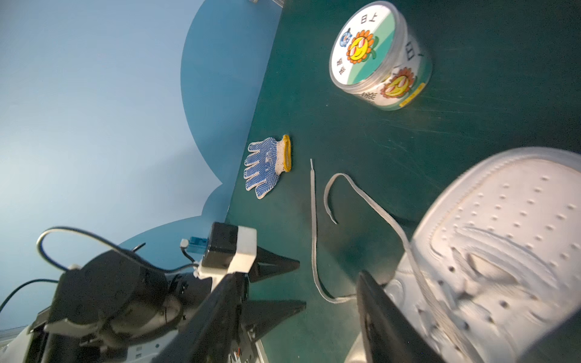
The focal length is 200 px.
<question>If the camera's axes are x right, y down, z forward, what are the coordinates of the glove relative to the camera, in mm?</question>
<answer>(-62, -9, 493)</answer>
